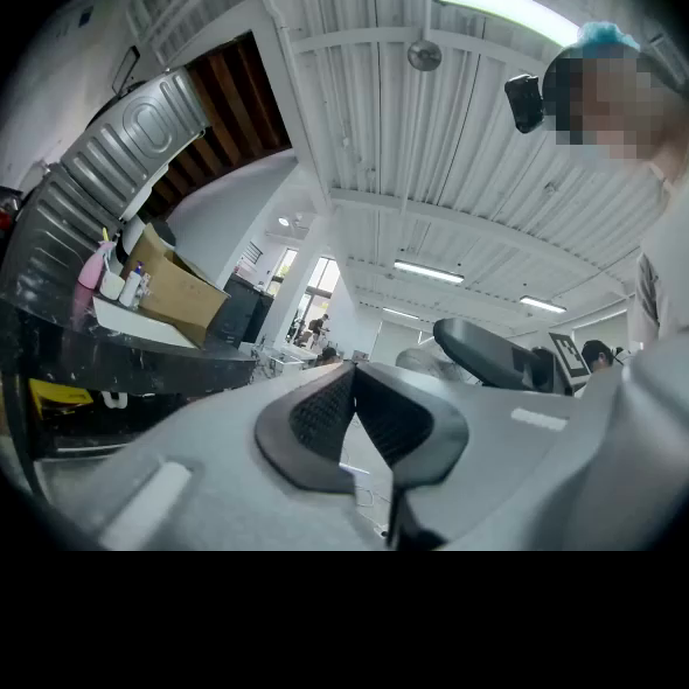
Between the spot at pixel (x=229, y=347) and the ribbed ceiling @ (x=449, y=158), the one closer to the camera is the spot at pixel (x=229, y=347).
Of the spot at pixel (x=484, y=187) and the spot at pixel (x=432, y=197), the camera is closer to the spot at pixel (x=484, y=187).
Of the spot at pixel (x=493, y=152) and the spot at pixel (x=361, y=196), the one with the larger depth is the spot at pixel (x=361, y=196).
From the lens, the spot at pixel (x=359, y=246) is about 356 centimetres away.
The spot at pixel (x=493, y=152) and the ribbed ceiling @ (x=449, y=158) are 43 centimetres apart.
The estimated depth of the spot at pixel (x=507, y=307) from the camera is 312 centimetres.
